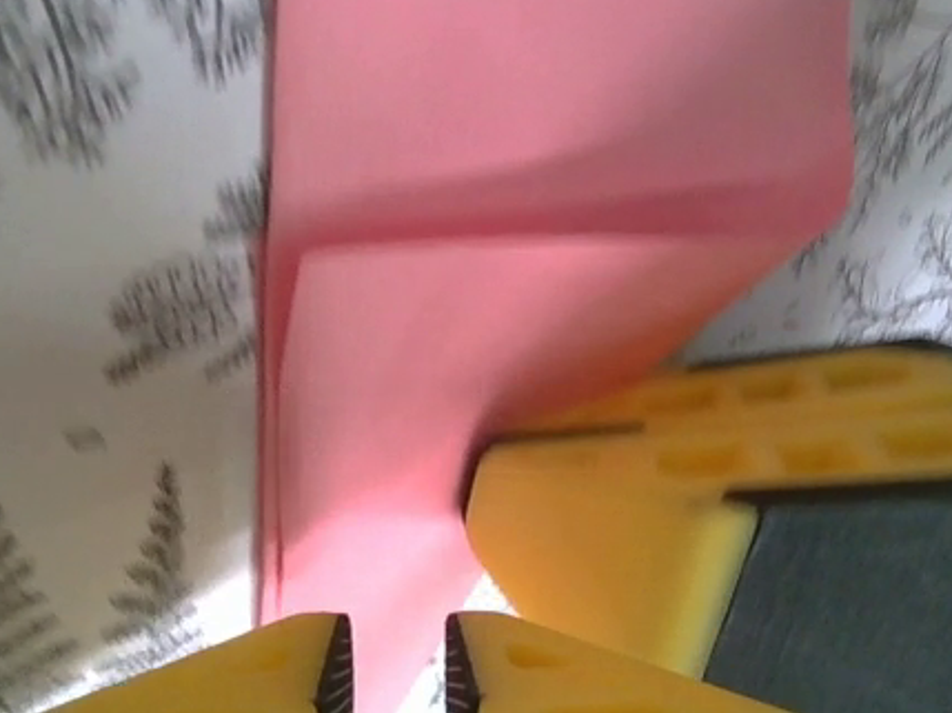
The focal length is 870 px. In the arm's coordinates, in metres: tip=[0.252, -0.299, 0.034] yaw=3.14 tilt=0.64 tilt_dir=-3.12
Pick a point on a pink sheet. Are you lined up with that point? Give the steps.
Pink sheet: at (560, 96)
Where the gripper would land if it went straight down: (309, 560)
Gap right in the picture ≈ 0.037 m
Gap up in the picture ≈ 0.052 m
Picture right, in the arm's axes = (cos(yaw), sin(yaw)) = (cos(3.14), sin(3.14)) = (-1.000, 0.002)
Picture up, in the arm's axes = (-sin(yaw), cos(yaw)) = (-0.002, -1.000)
Move = gap right × picture right + gap up × picture up = 0.037 × (-1.000, 0.002) + 0.052 × (-0.002, -1.000) = (-0.037, -0.052) m
New position = tip + move = (0.252, -0.299) + (-0.037, -0.052) = (0.215, -0.351) m
Distance to move = √((-0.037)² + (-0.052)²) = 0.064 m
Lined up (within 0.02 m)? 0.064 ≥ 0.02, so no
